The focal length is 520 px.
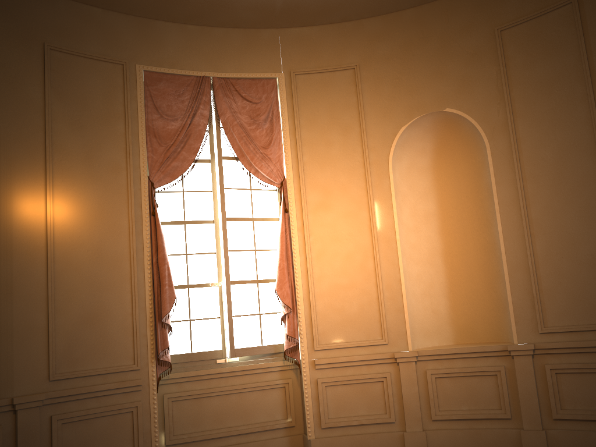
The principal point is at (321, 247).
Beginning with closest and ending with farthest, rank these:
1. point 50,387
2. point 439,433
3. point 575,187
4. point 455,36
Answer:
point 50,387
point 575,187
point 439,433
point 455,36

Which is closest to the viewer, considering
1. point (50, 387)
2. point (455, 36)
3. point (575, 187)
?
point (50, 387)

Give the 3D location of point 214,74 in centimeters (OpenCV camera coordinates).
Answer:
(-106, -171, 512)

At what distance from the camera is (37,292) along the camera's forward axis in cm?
405

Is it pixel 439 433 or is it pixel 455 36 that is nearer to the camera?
pixel 439 433

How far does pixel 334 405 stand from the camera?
4821 mm

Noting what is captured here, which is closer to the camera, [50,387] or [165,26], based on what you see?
[50,387]

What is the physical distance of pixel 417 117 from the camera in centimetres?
505

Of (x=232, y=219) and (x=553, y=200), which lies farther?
(x=232, y=219)

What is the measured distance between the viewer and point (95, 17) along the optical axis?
472cm

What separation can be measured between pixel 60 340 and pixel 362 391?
2.64 metres

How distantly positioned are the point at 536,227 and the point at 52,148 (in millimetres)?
4176

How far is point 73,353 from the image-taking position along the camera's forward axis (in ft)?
13.6

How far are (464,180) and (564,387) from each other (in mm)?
2155

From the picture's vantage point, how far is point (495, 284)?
4916 millimetres

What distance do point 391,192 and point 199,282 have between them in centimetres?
205

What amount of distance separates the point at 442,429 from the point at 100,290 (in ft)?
10.6

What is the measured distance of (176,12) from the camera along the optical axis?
4922 mm

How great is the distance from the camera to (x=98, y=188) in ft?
14.7

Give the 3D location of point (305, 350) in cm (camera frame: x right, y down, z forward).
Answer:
(-16, 98, 488)

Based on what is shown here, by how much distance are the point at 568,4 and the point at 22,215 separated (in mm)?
4853

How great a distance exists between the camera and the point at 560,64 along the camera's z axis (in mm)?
4466

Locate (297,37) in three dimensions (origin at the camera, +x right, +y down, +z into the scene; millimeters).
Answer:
(-249, -2168, 5333)
